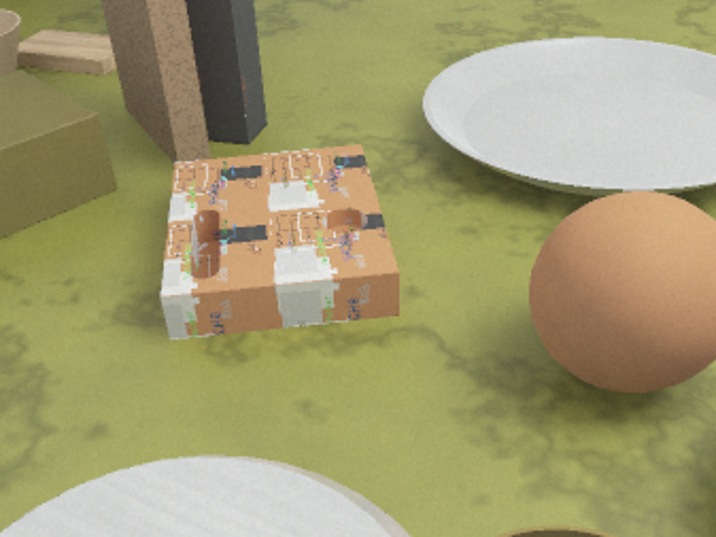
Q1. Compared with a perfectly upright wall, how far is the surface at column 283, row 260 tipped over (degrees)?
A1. 90 degrees

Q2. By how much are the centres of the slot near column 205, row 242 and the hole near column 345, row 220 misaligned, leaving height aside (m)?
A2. 0.059 metres

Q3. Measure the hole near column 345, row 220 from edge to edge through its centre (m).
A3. 0.019 metres

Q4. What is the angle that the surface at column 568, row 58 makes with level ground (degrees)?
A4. 36 degrees

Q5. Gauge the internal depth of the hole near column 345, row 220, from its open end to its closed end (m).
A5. 0.008 metres

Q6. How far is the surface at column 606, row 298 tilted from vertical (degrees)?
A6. 28 degrees

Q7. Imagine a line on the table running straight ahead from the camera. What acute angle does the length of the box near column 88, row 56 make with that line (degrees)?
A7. 68 degrees

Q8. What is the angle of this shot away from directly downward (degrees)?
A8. 55 degrees

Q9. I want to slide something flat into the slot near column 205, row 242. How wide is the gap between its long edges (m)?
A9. 0.012 metres

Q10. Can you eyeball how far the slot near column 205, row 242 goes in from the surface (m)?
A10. 0.016 metres

